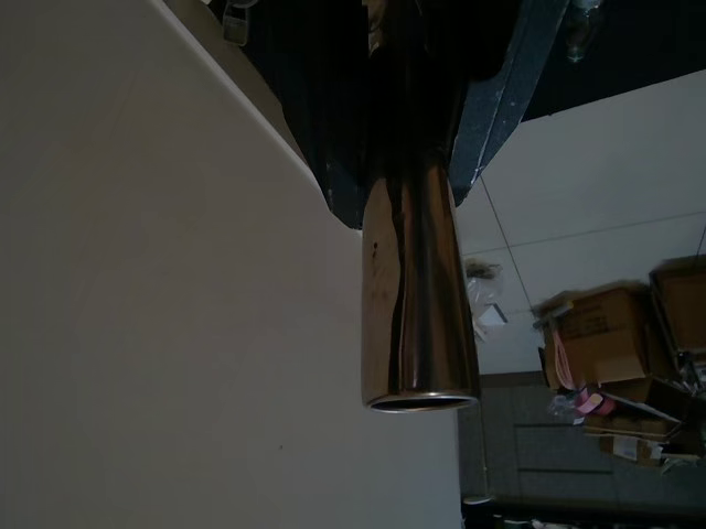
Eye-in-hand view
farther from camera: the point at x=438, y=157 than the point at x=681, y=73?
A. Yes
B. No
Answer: B
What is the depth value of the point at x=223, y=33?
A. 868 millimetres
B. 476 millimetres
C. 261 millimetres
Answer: A
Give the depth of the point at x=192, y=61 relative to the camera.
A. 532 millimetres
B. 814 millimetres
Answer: B
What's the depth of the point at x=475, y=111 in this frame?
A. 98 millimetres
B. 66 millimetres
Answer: B
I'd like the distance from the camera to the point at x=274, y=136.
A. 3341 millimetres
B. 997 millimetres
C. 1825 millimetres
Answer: B
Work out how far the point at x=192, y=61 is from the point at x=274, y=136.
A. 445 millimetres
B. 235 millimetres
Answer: B
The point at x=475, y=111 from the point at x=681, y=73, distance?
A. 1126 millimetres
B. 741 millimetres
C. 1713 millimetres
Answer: A
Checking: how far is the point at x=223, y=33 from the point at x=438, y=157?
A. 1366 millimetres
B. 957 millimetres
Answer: B
